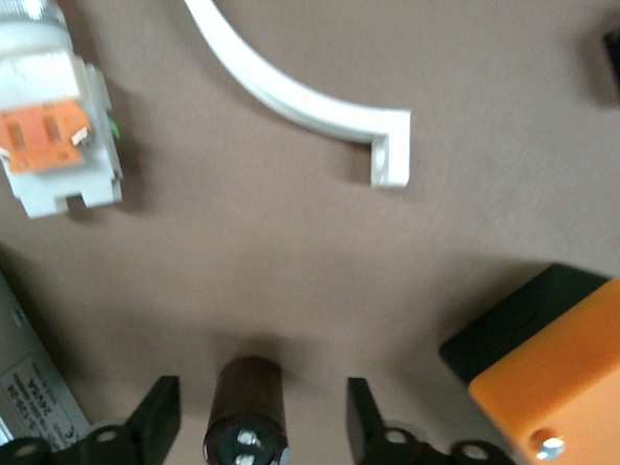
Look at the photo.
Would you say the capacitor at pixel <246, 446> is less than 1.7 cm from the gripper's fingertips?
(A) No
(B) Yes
(A) No
